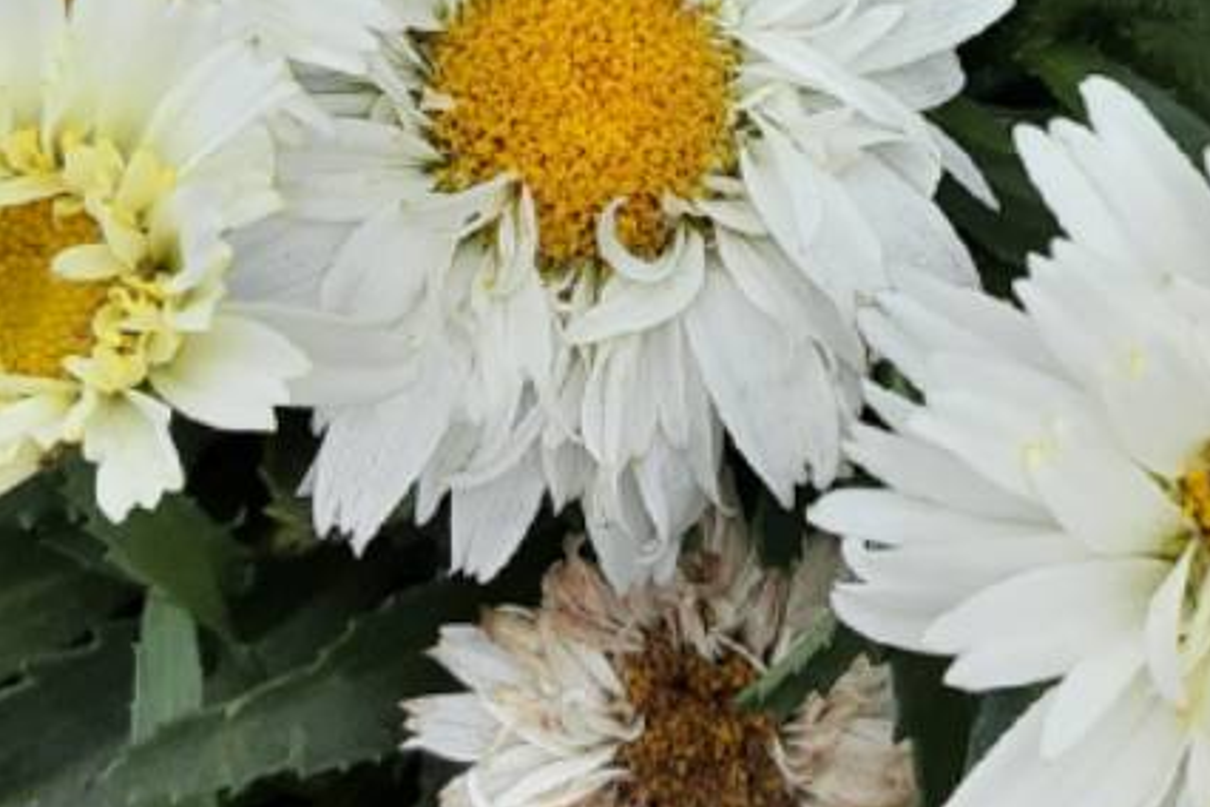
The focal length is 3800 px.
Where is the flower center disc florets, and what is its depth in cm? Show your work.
Location: (586, 98)
Edges: (447, 26), (725, 166)
Apparent size = √((725 - 447)² + (166 - 26)²) = 311 px
True size ≈ 2.7 cm
Depth = focal length · true size / apparent size = 3800 · 2.7 / 311 = 33.0 cm
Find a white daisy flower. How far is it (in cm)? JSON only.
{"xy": [626, 160], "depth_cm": 33.2}
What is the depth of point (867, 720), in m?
0.349
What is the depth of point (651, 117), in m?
0.333
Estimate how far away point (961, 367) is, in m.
0.303
